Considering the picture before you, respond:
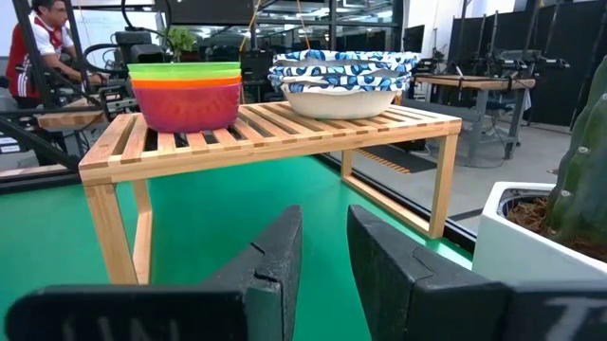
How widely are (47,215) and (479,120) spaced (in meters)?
3.597

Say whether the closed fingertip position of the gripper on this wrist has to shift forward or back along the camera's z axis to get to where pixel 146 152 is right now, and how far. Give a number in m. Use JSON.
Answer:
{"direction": "forward", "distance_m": 0.151}

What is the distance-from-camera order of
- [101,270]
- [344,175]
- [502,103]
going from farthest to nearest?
[502,103], [344,175], [101,270]

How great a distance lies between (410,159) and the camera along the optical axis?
3.363 m

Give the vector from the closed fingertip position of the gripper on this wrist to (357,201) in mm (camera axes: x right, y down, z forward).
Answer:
(87, 37, 442)

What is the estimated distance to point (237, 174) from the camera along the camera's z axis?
68.7cm

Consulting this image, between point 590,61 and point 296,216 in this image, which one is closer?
point 296,216

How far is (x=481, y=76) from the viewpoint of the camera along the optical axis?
3.404 metres

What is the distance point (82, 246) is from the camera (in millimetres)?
419

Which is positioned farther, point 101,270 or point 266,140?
point 101,270

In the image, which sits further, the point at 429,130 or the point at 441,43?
the point at 441,43

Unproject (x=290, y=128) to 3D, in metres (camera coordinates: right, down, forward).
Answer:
(-0.012, -0.046, 0.339)

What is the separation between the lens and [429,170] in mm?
3041

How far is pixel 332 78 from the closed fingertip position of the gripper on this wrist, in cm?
24.5

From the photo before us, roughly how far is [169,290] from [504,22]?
5320 mm

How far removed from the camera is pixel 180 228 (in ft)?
1.526

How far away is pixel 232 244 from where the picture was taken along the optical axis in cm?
42.1

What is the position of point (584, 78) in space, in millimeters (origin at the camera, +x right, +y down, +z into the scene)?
(3409, -1108, 3697)

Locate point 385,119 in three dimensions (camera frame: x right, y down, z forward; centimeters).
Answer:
(10.3, -6.2, 38.0)

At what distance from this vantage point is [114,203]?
0.826 feet

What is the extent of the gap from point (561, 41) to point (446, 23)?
1.437m

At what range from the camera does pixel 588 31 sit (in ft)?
11.856

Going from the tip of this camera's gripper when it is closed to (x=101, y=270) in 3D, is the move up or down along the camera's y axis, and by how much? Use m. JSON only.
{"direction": "down", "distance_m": 0.102}

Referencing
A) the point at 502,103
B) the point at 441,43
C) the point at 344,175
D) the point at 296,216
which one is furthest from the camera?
the point at 441,43

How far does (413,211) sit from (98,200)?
0.431 m

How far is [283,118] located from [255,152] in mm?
112

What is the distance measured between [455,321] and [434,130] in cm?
35.3
